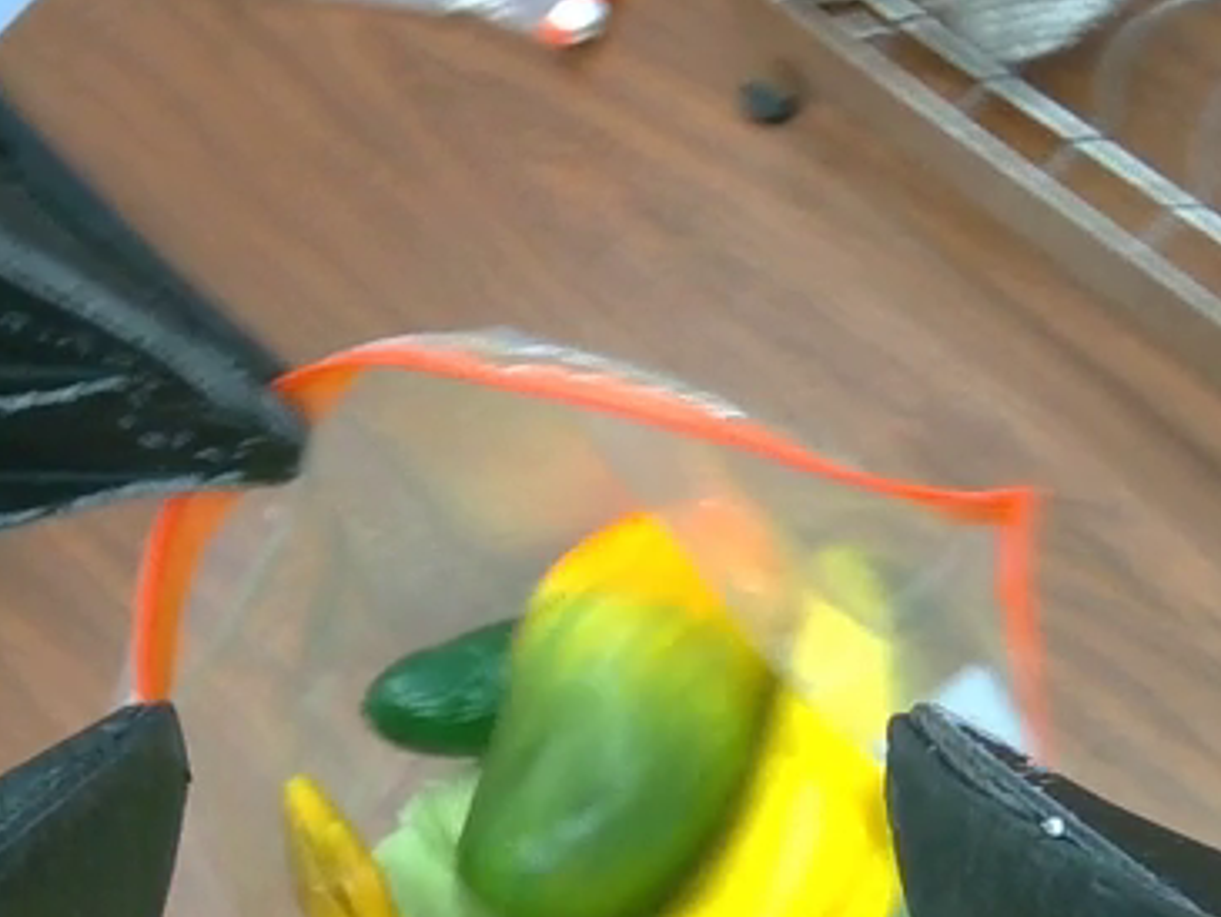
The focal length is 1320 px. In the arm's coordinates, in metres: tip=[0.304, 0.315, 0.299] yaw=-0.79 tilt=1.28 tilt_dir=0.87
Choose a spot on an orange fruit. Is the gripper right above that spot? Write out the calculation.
Orange fruit: pixel (613, 711)
Going straight down, the gripper lands at: (721, 909)
Offset right in the image ~ -0.021 m
Offset up in the image ~ 0.043 m
Image right, in the arm's axes = (cos(yaw), sin(yaw)) = (cos(-0.79), sin(-0.79)) = (0.704, -0.710)
Image up, in the arm's axes = (-sin(yaw), cos(yaw)) = (0.710, 0.704)
Move = offset right * image right + offset up * image up = -0.021 * (0.704, -0.710) + 0.043 * (0.710, 0.704) = (0.016, 0.045) m
Target = tip + move = (0.304, 0.315) + (0.016, 0.045) = (0.320, 0.360) m
Distance to move = sqrt(0.016**2 + 0.045**2) = 0.048 m
Lined up (within 0.02 m)? 0.048 >= 0.02, so no
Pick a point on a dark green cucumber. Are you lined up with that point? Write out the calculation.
Dark green cucumber: pixel (436, 691)
Going straight down, the gripper lands at: (721, 909)
Offset right in the image ~ -0.073 m
Offset up in the image ~ 0.060 m
Image right, in the arm's axes = (cos(yaw), sin(yaw)) = (cos(-0.79), sin(-0.79)) = (0.704, -0.710)
Image up, in the arm's axes = (-sin(yaw), cos(yaw)) = (0.710, 0.704)
Move = offset right * image right + offset up * image up = -0.073 * (0.704, -0.710) + 0.060 * (0.710, 0.704) = (-0.009, 0.094) m
Target = tip + move = (0.304, 0.315) + (-0.009, 0.094) = (0.295, 0.409) m
Distance to move = sqrt((-0.009)**2 + 0.094**2) = 0.094 m
Lined up (within 0.02 m)? 0.094 >= 0.02, so no
